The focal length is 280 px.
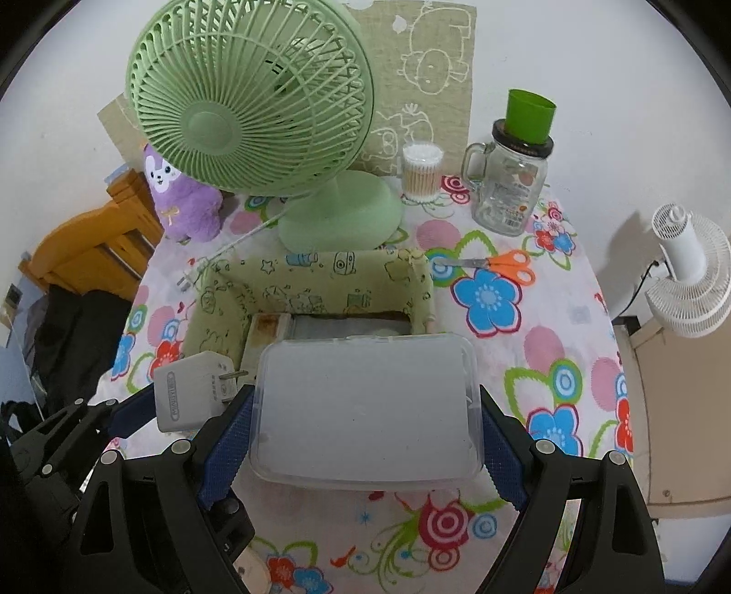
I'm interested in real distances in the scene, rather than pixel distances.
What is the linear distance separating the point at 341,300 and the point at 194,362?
0.154 meters

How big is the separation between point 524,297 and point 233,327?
1.043ft

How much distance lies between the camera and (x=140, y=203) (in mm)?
369

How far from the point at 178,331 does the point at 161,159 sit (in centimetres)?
25.7

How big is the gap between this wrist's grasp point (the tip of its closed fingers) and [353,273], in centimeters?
11.7

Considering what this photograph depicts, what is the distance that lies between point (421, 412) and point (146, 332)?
1.374 ft

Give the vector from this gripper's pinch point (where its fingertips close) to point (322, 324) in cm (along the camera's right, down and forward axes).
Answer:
(-4.3, -2.5, 16.2)

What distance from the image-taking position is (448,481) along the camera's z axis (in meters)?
0.079

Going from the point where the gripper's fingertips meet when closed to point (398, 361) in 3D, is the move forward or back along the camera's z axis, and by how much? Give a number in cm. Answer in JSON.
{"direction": "back", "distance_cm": 2.9}

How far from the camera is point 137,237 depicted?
0.494 m

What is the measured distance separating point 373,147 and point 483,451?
0.419 m

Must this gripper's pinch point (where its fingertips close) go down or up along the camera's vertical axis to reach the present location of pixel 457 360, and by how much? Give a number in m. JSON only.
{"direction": "up", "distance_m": 0.019}

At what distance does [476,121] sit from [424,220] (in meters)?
0.182

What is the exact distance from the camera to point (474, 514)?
192 millimetres

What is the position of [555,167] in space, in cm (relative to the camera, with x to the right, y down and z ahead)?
(33.8, -25.6, 36.0)

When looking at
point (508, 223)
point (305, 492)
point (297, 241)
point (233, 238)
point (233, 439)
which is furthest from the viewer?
point (233, 238)

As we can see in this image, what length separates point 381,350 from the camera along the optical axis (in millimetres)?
103

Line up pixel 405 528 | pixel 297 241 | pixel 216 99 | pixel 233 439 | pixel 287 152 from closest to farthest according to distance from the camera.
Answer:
pixel 233 439 → pixel 216 99 → pixel 287 152 → pixel 405 528 → pixel 297 241

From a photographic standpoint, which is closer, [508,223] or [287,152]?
[287,152]

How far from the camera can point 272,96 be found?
0.408 feet

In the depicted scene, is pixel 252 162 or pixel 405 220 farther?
pixel 405 220

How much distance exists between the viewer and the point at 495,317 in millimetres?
280

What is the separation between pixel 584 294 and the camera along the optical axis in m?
0.277

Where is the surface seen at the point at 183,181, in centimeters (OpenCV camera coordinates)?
(-25.7, -18.8, 30.9)

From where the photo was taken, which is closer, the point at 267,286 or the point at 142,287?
the point at 267,286

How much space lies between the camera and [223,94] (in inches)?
4.64

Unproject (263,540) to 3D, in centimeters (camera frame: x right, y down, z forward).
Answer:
(-9.8, 22.5, 19.7)
